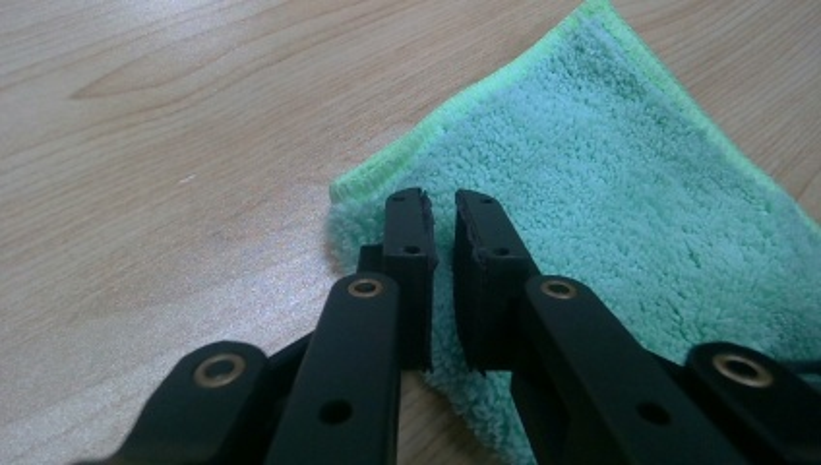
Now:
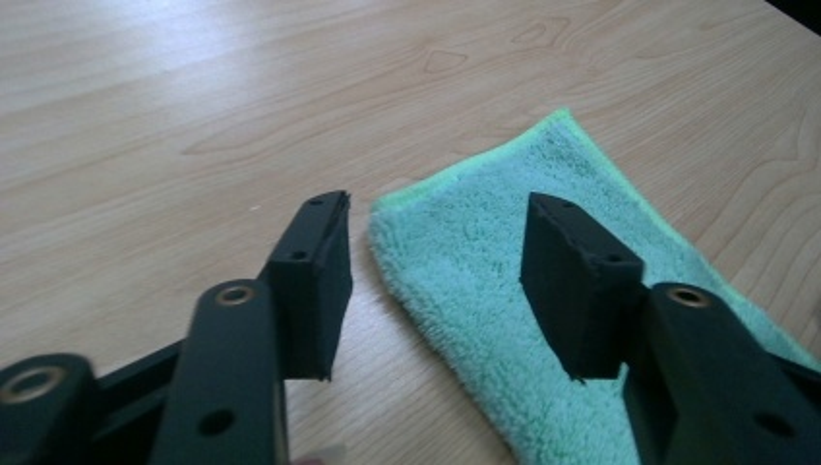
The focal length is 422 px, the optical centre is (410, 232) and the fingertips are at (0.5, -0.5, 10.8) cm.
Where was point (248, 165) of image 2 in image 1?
[176, 113]
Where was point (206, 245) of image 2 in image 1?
[114, 241]
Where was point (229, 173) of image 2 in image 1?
[147, 126]
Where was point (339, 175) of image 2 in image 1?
[312, 123]
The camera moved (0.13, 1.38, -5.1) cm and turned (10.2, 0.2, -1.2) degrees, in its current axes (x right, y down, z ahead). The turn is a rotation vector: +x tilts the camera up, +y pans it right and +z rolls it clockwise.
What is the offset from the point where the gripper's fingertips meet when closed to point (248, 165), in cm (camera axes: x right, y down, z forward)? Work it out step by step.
Match in image 1: (176, 113)
Lens distortion: small
Without the rotation = (176, 113) rotated by (-10.2, -0.2, 1.2) degrees = (184, 186)
Parallax in x = 184 - 248 = -64 px
Pixels from centre = 184 - 410 = -226 px
Depth = (focal length × move right - pixels from centre × move ahead) / parallax = (422 × 0.13 - (-226) × (-5.1)) / (-64) = (54.86 - 1152.6) / (-64) = -1097.74 / (-64) = 17.2 cm
Right of the camera = (x - centre x) × depth / focal length = (248 - 410) × 17.2 / 422 = -6.6 cm
Down from the camera = (y - centre y) × depth / focal length = (165 - 232) × 17.2 / 422 = -2.7 cm
From the fingertips = (right, down, depth) - fingertips = (-6.6, -2.7, 17.2) - (0.5, -0.5, 10.8) = (-7.1, -2.2, 6.4) cm
Between the fingers? no
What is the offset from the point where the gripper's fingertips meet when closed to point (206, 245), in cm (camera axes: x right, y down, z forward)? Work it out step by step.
Match in image 1: (114, 241)
Lens distortion: small
Without the rotation = (114, 241) rotated by (-10.2, -0.2, 1.2) degrees = (105, 311)
Parallax in x = 105 - 206 = -101 px
Pixels from centre = 105 - 410 = -305 px
Depth = (focal length × move right - pixels from centre × move ahead) / parallax = (422 × 0.13 - (-305) × (-5.1)) / (-101) = (54.86 - 1555.5) / (-101) = -1500.64 / (-101) = 14.9 cm
Right of the camera = (x - centre x) × depth / focal length = (206 - 410) × 14.9 / 422 = -7.2 cm
Down from the camera = (y - centre y) × depth / focal length = (245 - 232) × 14.9 / 422 = 0.5 cm
From the fingertips = (right, down, depth) - fingertips = (-7.2, 0.5, 14.9) - (0.5, -0.5, 10.8) = (-7.7, 1.0, 4.1) cm
Between the fingers? no
